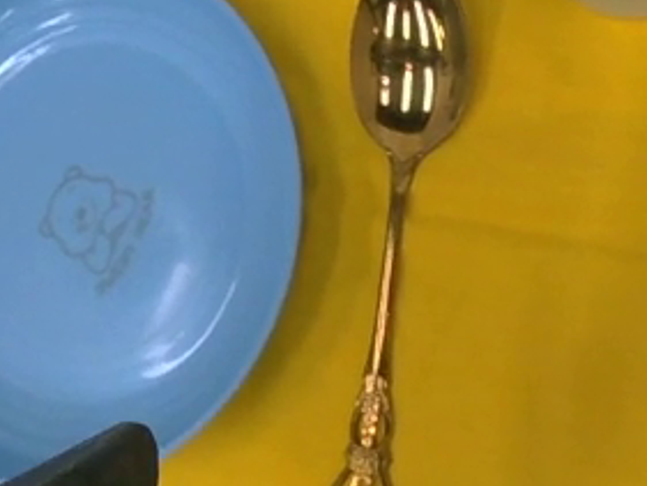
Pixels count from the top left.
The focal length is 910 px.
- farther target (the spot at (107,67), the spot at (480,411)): The spot at (107,67)
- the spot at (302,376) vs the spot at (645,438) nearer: The spot at (645,438)
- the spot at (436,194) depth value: 31.2cm
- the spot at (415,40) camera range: 29.7cm
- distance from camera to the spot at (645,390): 27.7cm
